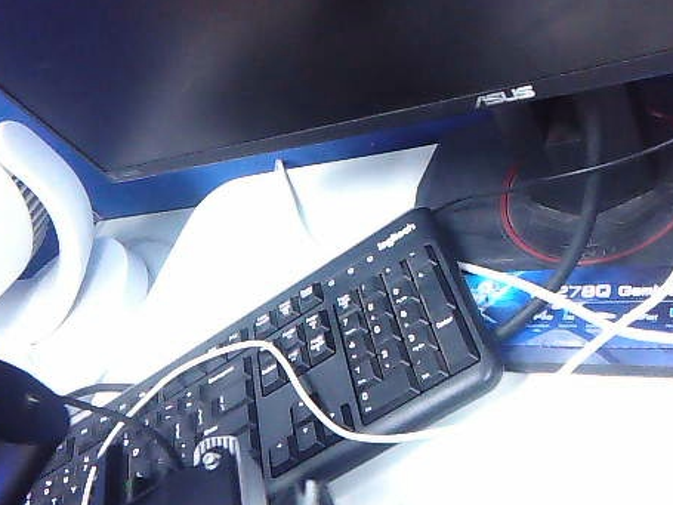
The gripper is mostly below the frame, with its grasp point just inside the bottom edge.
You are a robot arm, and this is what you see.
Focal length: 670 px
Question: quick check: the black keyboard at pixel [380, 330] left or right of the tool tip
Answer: Right.

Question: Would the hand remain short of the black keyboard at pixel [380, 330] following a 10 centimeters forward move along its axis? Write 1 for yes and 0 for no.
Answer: 1

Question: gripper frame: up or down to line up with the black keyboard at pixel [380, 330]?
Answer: Down.

